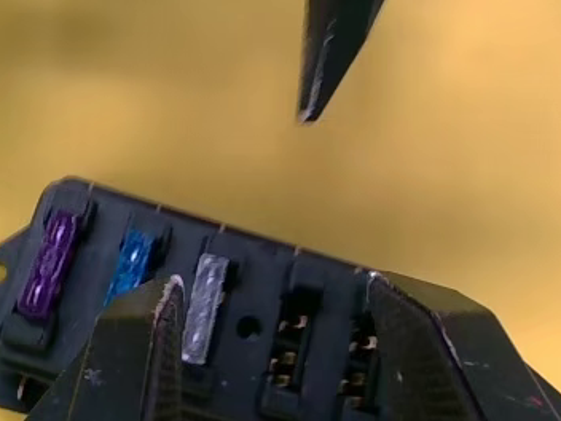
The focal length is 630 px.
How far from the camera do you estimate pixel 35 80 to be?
151mm

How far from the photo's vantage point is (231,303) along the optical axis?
5.18 inches

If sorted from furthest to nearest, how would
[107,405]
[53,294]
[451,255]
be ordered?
[451,255] > [53,294] > [107,405]

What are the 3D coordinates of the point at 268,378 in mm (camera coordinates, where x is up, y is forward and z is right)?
(-34, 128, -3)

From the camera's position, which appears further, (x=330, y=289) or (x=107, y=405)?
(x=330, y=289)

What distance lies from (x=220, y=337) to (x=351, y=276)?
0.032 metres

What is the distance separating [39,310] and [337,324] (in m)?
0.061

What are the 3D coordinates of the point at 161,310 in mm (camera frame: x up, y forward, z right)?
(-13, 81, -15)

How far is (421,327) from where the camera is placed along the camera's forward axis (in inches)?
3.07

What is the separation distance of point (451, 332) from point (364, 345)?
62 millimetres

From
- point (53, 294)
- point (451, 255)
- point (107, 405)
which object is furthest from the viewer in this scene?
point (451, 255)

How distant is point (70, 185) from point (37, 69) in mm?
39

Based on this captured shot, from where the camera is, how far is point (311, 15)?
129mm

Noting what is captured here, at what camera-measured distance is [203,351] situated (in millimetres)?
126

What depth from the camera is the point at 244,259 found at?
0.135 meters

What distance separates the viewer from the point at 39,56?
0.152 metres

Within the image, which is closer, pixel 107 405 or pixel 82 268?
pixel 107 405

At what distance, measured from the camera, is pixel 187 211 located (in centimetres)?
14.0

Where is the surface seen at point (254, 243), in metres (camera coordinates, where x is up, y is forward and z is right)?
(-0.007, 0.137, -0.006)

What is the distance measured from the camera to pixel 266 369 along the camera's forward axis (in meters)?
0.129

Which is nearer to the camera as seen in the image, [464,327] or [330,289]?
[464,327]

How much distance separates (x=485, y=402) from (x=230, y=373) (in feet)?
0.230

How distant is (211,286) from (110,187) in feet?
0.102
